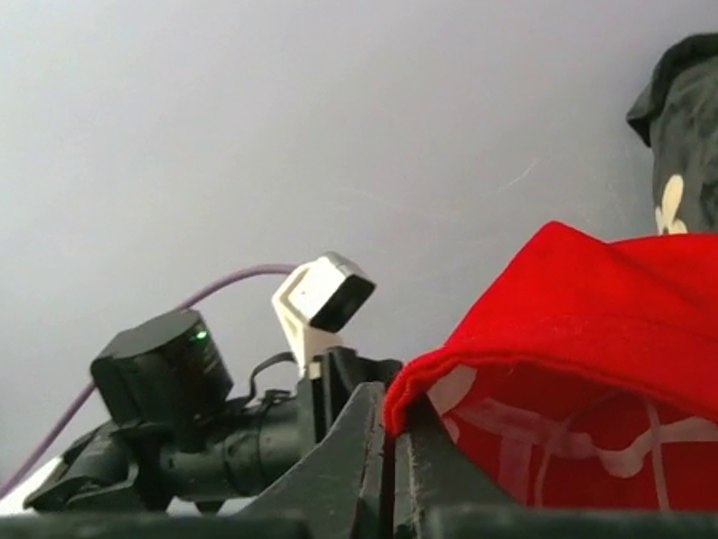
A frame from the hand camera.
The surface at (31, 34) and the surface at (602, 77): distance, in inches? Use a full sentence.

The surface at (31, 34) and the surface at (602, 77) sit about 21.9 in from each other.

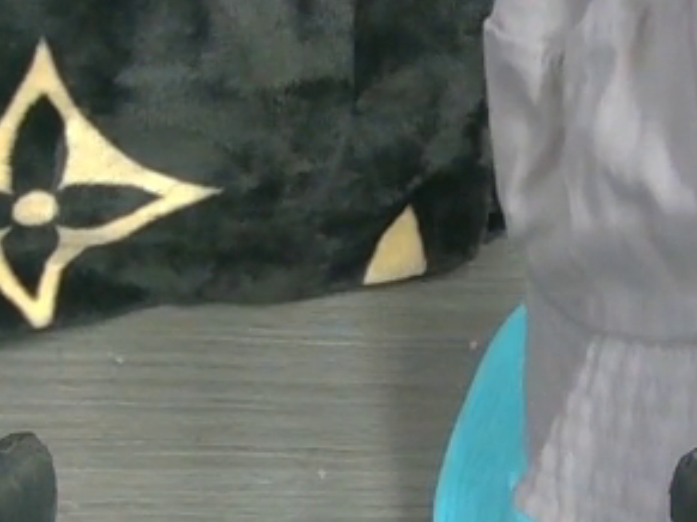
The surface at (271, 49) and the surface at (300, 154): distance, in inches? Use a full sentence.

The surface at (271, 49) and the surface at (300, 154) sit about 2.2 in from each other.

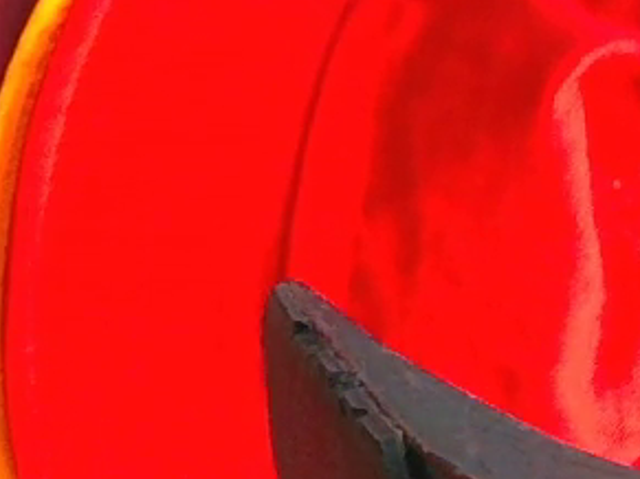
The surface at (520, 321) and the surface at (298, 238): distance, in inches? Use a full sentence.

The surface at (520, 321) and the surface at (298, 238) sit about 1.7 in from each other.

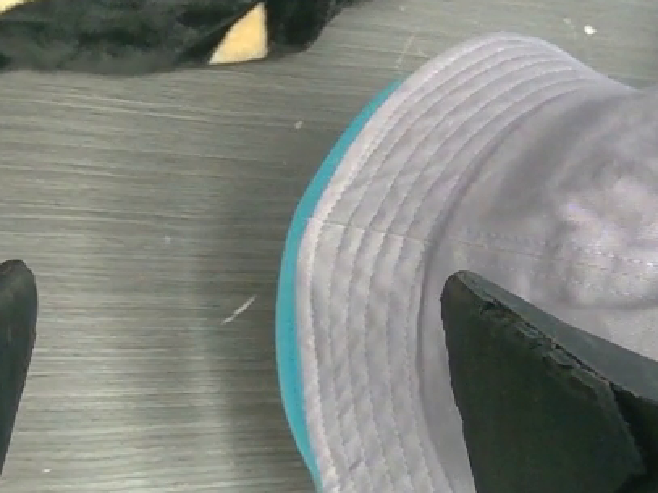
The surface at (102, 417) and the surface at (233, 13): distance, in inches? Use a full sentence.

The surface at (102, 417) and the surface at (233, 13) sit about 8.7 in from each other.

